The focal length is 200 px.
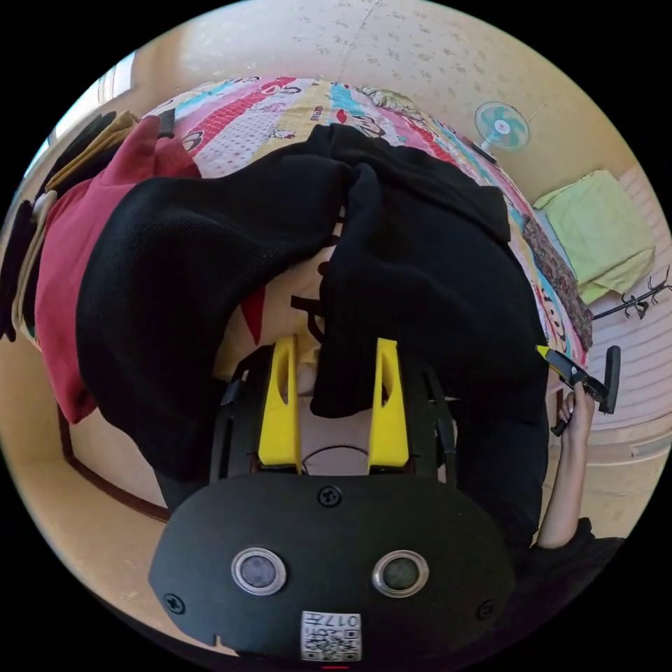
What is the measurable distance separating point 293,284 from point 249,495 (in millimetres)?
153

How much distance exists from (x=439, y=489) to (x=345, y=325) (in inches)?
5.24

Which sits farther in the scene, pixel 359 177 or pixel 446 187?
pixel 446 187

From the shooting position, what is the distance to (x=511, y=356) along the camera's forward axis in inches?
9.02

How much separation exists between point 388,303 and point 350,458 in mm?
734

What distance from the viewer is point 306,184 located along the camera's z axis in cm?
16.6

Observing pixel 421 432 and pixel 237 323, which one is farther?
pixel 237 323

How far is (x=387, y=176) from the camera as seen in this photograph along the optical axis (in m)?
0.215

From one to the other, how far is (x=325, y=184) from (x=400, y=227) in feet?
0.342

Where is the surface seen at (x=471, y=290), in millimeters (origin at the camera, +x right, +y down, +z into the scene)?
(175, -68, 224)

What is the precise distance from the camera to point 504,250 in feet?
0.907

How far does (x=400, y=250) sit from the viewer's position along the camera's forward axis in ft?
0.675

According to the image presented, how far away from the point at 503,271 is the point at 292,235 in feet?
1.098

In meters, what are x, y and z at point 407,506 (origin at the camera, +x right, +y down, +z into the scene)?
(0.019, 0.046, 0.042)

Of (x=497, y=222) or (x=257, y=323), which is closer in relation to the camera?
(x=257, y=323)

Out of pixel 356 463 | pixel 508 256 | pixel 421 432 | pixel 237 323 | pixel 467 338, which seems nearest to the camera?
pixel 421 432

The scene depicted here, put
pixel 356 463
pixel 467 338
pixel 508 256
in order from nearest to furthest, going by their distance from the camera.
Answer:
pixel 467 338 → pixel 508 256 → pixel 356 463

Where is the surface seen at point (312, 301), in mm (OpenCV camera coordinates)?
(-24, -35, 166)

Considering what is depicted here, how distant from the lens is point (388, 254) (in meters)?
0.196

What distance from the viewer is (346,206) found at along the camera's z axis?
19.1cm

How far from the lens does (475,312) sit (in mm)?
215

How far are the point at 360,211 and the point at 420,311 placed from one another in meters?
0.123

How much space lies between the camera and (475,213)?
0.271 meters
